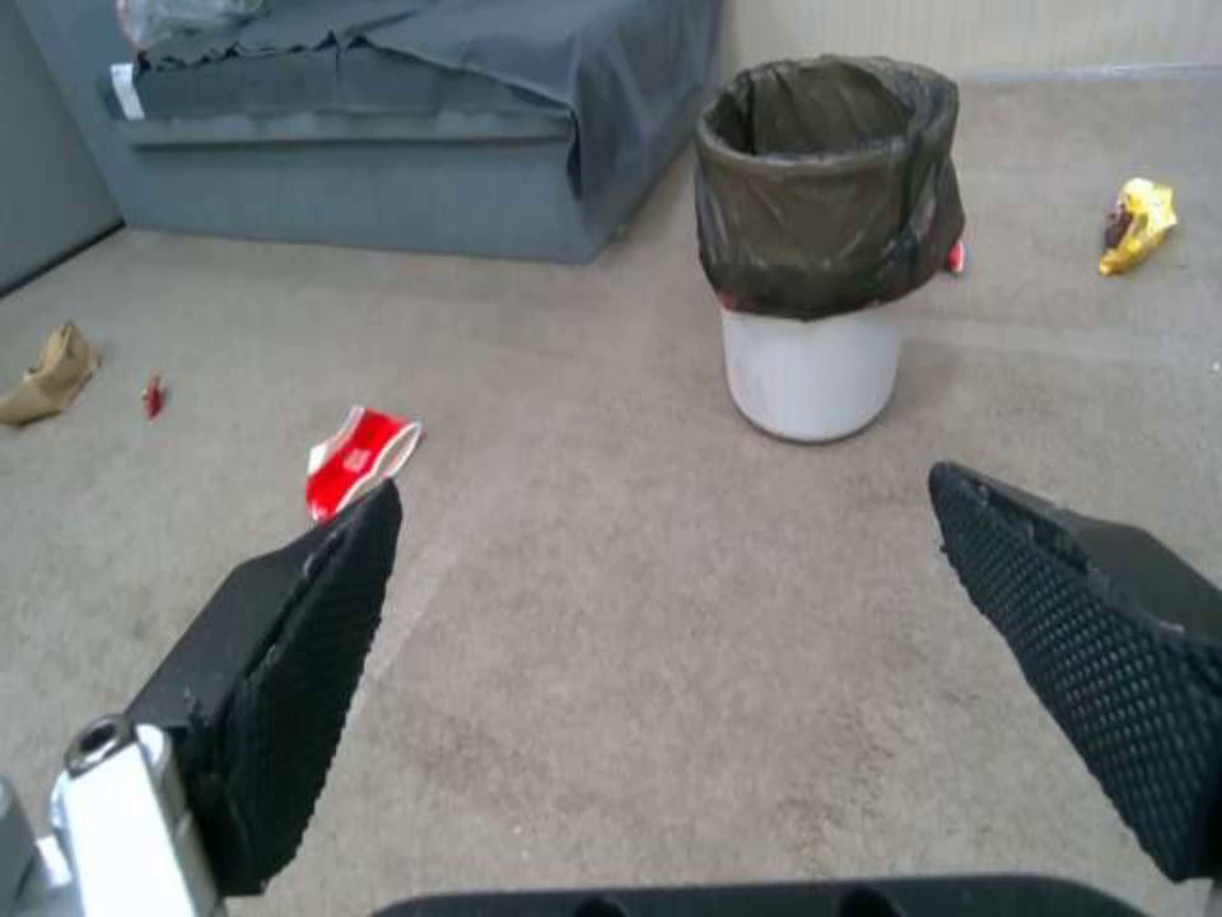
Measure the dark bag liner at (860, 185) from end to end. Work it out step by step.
Real span ≈ 24.8 cm
Edge pixels: (697, 194), (956, 180)
Apparent span = √((956 − 697)² + (194 − 180)²) = 259 px
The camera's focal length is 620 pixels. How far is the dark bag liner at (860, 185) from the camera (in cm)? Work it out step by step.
Depth = focal length × real span / apparent span = 620 × 24.8 / 259 = 59.4 cm
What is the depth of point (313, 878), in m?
0.48
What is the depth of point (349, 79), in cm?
105.5
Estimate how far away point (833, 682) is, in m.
0.52
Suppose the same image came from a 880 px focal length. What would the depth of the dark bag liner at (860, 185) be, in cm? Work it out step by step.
Depth = focal length × real span / apparent span = 880 × 24.8 / 259 = 84.3 cm
